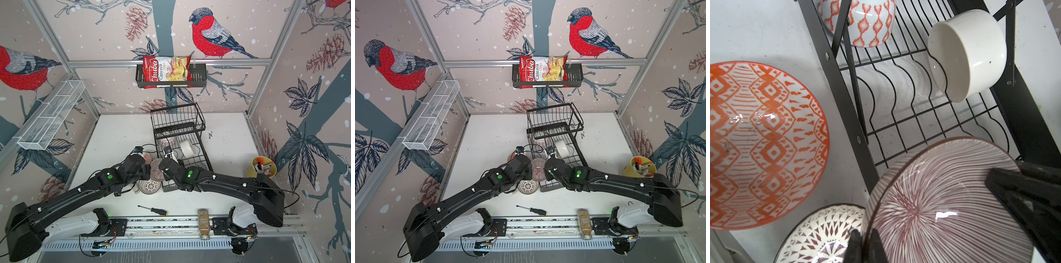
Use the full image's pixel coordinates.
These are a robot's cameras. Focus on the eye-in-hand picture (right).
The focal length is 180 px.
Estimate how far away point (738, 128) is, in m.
0.168
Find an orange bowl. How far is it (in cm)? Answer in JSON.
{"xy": [733, 144], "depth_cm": 16.5}
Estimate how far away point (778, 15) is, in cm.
25.5
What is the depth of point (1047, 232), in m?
0.101
